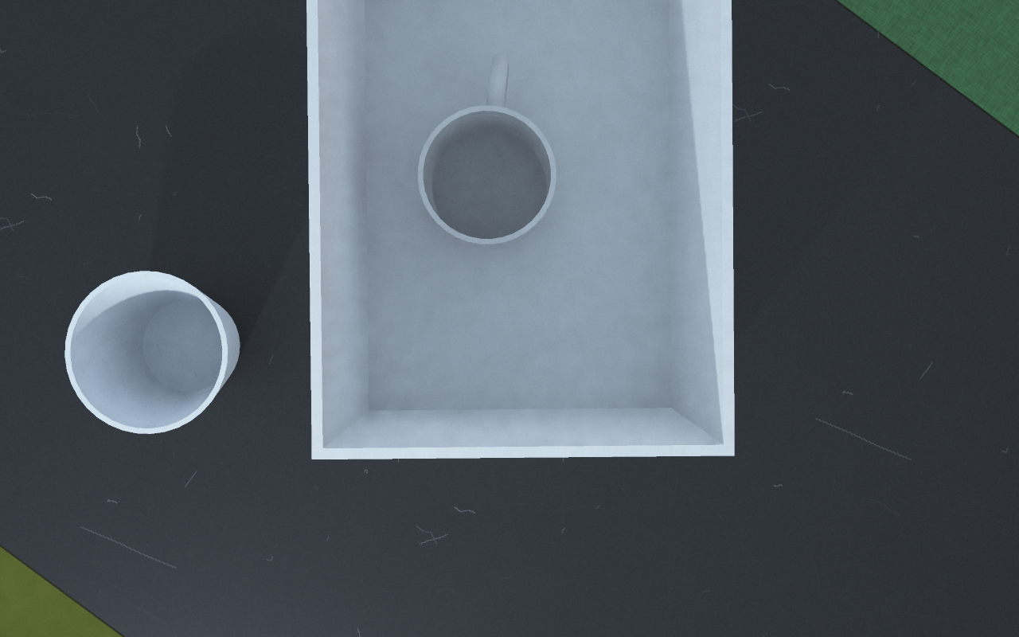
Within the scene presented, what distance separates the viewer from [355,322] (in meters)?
0.808

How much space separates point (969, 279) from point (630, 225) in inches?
8.51

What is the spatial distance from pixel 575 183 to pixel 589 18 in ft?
0.338

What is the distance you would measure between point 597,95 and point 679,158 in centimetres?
8.3

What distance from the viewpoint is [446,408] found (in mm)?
881

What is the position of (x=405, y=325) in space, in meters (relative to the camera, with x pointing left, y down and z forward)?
(0.065, 0.004, 0.880)

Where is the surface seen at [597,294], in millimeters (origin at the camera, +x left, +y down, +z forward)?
(-55, -15, 879)

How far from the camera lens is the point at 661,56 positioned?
0.877m

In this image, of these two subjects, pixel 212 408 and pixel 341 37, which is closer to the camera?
pixel 341 37

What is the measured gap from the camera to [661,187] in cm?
87.8

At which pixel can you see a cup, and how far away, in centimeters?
(149, 351), 87.9 centimeters

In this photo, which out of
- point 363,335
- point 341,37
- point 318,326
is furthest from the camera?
point 363,335

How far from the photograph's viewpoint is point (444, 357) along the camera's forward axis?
0.880 m

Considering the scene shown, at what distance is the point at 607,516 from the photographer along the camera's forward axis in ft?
2.903

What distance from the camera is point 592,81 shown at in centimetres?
87.7

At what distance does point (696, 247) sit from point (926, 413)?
229mm

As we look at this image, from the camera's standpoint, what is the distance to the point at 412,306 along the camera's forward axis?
0.880 metres

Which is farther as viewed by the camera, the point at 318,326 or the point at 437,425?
the point at 437,425
